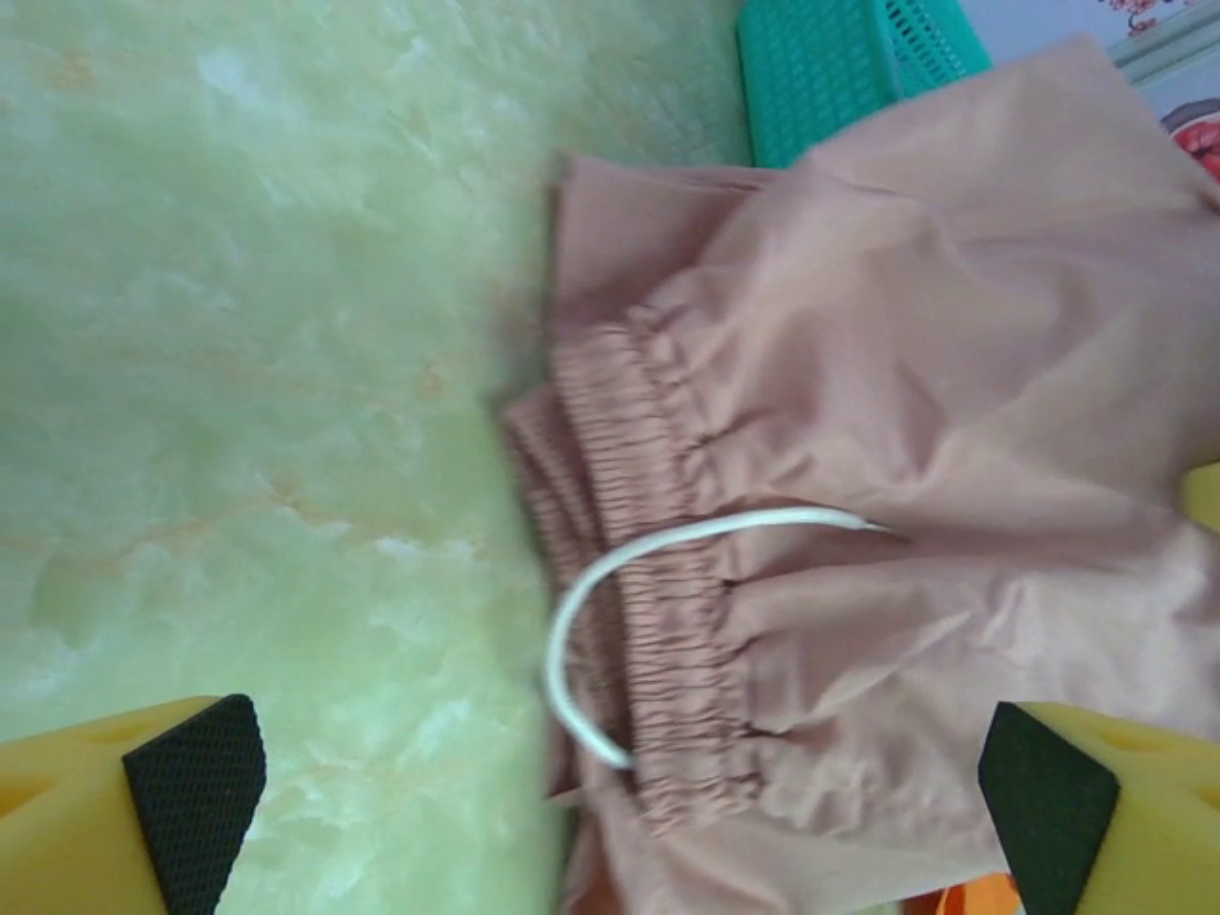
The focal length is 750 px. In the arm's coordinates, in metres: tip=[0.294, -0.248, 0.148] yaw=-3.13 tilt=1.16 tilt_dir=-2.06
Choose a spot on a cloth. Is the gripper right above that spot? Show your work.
Cloth: pixel (942, 332)
Going straight down, the gripper lands at: (213, 729)
Error right in the image ~ 0.166 m
Error up in the image ~ 0.136 m
Image right, in the arm's axes = (cos(yaw), sin(yaw)) = (cos(-3.13), sin(-3.13)) = (-1.000, -0.012)
Image up, in the arm's axes = (-sin(yaw), cos(yaw)) = (0.012, -1.000)
Move = error right * image right + error up * image up = 0.166 * (-1.000, -0.012) + 0.136 * (0.012, -1.000) = (-0.164, -0.138) m
Goal = tip + move = (0.294, -0.248) + (-0.164, -0.138) = (0.130, -0.386) m
Distance to move = sqrt((-0.164)**2 + (-0.138)**2) = 0.214 m
Lined up (within 0.02 m)? 0.214 >= 0.02, so no
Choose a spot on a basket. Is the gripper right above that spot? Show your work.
Basket: pixel (824, 61)
Going straight down, the gripper lands at: (213, 729)
Error right in the image ~ 0.219 m
Error up in the image ~ 0.366 m
Image right, in the arm's axes = (cos(yaw), sin(yaw)) = (cos(-3.13), sin(-3.13)) = (-1.000, -0.012)
Image up, in the arm's axes = (-sin(yaw), cos(yaw)) = (0.012, -1.000)
Move = error right * image right + error up * image up = 0.219 * (-1.000, -0.012) + 0.366 * (0.012, -1.000) = (-0.215, -0.369) m
Goal = tip + move = (0.294, -0.248) + (-0.215, -0.369) = (0.079, -0.617) m
Distance to move = sqrt((-0.215)**2 + (-0.369)**2) = 0.427 m
Lined up (within 0.02 m)? 0.427 >= 0.02, so no
